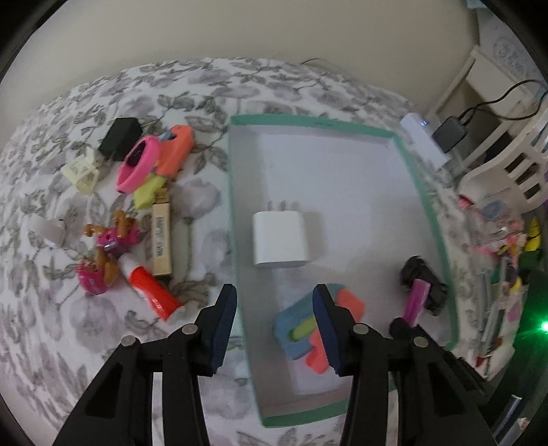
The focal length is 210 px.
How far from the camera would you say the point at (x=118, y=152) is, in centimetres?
18.0 cm or so.
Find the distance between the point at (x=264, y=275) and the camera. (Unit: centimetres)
Somewhere near 17.5 cm.
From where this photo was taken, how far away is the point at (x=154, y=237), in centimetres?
Estimated at 15.4 cm.
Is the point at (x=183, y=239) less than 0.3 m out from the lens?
yes
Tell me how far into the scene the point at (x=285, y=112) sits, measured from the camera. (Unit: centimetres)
Close to 24.9 cm.
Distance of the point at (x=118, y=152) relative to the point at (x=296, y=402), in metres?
~0.314 m
